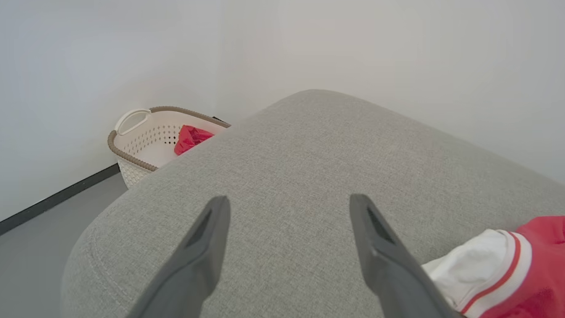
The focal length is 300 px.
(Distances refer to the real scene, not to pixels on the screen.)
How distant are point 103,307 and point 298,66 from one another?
0.722 m

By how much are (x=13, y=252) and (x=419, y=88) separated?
92.3 centimetres

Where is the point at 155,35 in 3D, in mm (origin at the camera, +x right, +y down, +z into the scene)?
(-302, -295, 748)

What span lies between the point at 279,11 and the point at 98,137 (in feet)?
1.775

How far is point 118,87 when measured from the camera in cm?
72.0

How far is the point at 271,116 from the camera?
0.477m

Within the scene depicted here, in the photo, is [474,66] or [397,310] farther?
[474,66]

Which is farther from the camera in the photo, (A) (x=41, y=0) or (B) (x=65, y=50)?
(B) (x=65, y=50)

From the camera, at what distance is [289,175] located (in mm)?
348

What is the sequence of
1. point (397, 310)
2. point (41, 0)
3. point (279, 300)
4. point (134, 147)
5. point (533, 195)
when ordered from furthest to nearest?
point (134, 147) > point (41, 0) > point (533, 195) > point (279, 300) > point (397, 310)

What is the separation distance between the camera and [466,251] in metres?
0.206

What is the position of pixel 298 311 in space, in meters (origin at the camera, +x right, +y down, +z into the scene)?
(0.012, 0.120, 0.230)

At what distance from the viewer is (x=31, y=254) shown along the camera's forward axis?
0.594m

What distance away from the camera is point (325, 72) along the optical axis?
798mm

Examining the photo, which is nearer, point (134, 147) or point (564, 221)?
point (564, 221)

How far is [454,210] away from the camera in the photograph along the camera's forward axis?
0.327 meters

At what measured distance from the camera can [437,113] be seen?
69.5 centimetres

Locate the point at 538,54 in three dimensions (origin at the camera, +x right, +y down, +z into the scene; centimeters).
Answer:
(48.8, -20.1, 55.2)

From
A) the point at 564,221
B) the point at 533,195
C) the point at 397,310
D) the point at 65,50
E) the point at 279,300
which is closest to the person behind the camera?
the point at 397,310

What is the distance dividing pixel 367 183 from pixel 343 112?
0.622ft

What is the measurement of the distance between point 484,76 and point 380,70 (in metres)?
0.220

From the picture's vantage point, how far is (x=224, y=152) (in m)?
0.380

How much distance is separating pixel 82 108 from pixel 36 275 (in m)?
0.346
